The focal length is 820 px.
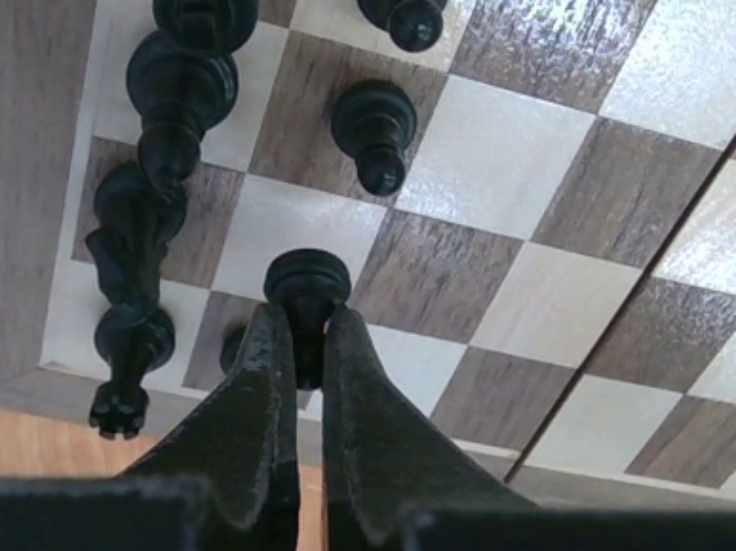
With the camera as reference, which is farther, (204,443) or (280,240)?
(280,240)

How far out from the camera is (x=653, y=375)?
0.200 m

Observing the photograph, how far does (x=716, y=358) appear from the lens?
0.199 metres

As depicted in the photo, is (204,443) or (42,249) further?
(42,249)

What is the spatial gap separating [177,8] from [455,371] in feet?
0.394

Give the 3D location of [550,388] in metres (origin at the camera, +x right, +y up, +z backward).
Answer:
(0.043, -0.027, -0.201)

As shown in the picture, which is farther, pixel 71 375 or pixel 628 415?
pixel 628 415

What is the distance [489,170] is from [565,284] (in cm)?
3.5

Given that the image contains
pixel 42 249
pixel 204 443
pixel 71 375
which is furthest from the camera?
pixel 71 375

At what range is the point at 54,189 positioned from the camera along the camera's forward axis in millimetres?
157

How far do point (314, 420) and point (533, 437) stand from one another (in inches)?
5.17

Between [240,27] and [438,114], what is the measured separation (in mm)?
60

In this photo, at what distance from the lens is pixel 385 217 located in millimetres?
167

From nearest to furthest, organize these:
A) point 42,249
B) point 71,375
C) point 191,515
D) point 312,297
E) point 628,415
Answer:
point 191,515
point 312,297
point 42,249
point 71,375
point 628,415

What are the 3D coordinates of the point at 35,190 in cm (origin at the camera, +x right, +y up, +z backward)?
(-6.5, 1.7, -15.7)

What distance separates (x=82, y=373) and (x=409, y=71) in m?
0.103

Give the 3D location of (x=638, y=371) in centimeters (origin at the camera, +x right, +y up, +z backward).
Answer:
(6.3, -2.2, -19.9)

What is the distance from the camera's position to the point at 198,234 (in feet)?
0.546

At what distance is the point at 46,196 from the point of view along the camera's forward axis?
158 mm

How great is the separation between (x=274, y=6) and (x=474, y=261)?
2.71 inches

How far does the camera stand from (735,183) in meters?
0.167

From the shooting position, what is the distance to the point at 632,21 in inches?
5.69

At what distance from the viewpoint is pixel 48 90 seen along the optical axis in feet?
0.474
